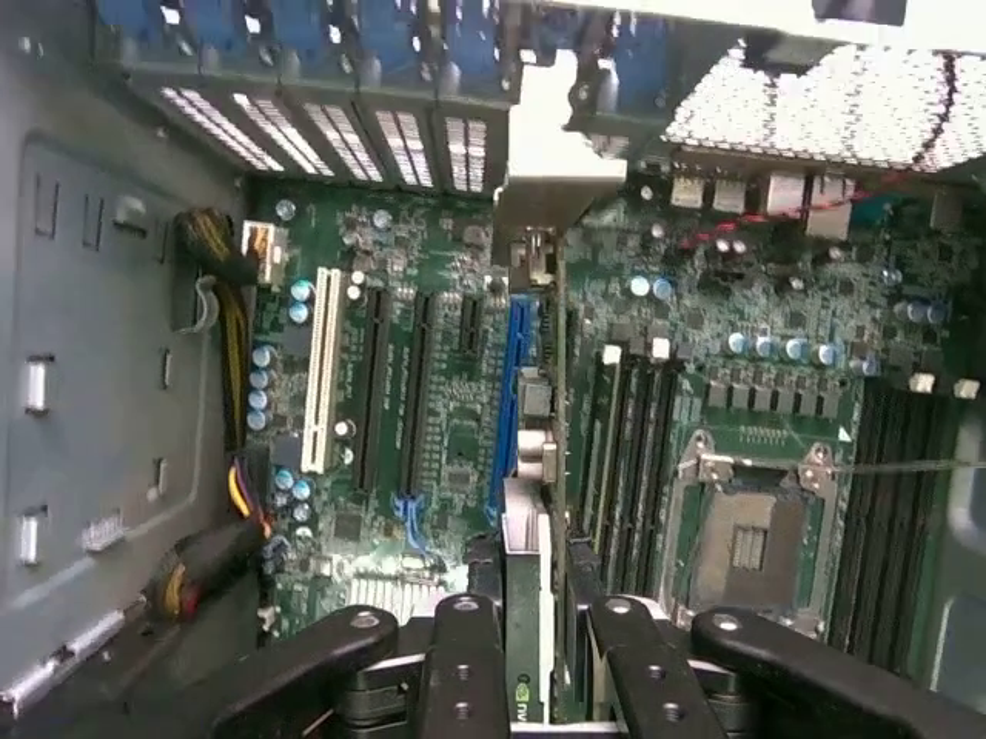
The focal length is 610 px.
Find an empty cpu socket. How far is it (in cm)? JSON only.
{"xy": [755, 531], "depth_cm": 27.5}
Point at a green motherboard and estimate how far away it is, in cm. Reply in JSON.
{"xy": [447, 401], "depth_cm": 26.8}
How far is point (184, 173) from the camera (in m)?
0.21
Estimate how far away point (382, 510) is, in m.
0.27
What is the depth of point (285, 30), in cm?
14.3
